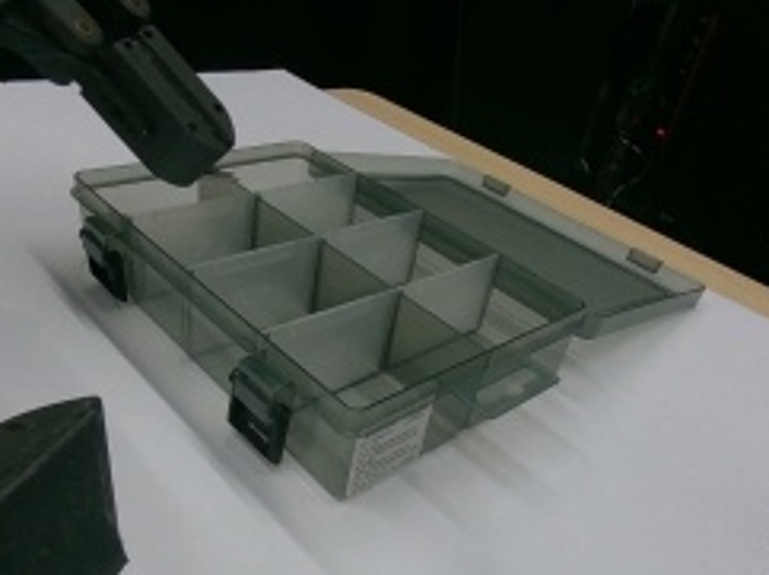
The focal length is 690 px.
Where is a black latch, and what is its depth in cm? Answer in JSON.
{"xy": [262, 392], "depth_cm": 22.5}
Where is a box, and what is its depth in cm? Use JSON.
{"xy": [376, 293], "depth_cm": 27.9}
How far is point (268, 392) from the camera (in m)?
0.223
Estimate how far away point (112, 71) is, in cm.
18.9
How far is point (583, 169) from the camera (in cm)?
177.6
